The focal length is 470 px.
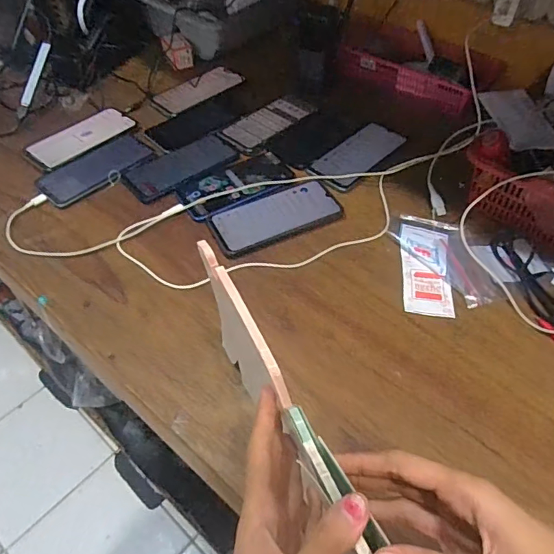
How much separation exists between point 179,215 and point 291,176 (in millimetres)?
171

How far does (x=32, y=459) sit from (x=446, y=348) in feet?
3.77

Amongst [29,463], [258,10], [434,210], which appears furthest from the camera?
[29,463]

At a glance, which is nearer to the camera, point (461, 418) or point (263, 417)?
point (263, 417)

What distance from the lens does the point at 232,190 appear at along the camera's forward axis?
0.65 metres

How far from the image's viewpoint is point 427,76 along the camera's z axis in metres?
0.76

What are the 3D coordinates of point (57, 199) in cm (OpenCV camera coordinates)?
(-29.8, -10.5, 63.4)

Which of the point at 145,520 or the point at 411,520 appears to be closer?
the point at 411,520

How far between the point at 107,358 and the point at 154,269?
127mm

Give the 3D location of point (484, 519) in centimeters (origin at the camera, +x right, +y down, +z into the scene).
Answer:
(10.1, 11.8, 22.6)

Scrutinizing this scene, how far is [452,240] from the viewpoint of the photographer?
22.98 inches

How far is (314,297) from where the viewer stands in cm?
54.2

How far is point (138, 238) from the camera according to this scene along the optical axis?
0.60 meters

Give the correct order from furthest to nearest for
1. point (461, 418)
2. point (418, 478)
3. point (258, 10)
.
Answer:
point (258, 10) → point (461, 418) → point (418, 478)

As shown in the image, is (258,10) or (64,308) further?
(258,10)

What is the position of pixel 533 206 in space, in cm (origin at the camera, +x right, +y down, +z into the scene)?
(31.5, -8.7, 57.2)

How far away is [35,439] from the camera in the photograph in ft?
4.09

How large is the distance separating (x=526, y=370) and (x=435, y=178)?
0.29 m

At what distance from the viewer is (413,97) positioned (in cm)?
75.5

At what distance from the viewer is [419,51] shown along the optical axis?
0.76 m

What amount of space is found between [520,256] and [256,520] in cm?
47.7

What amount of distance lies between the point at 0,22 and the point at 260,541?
1.26 meters

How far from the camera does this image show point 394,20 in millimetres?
761
